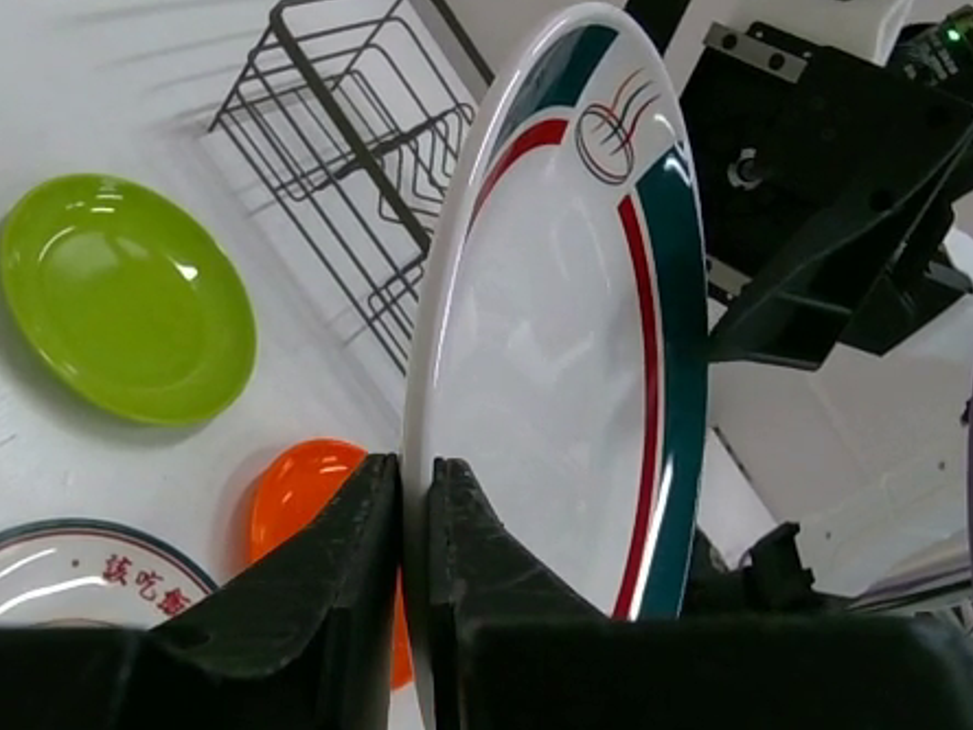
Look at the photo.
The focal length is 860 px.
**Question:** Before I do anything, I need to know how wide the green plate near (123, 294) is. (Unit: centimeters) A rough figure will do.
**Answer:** approximately 15 cm

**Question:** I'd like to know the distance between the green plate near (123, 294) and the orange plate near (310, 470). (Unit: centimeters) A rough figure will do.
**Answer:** approximately 15 cm

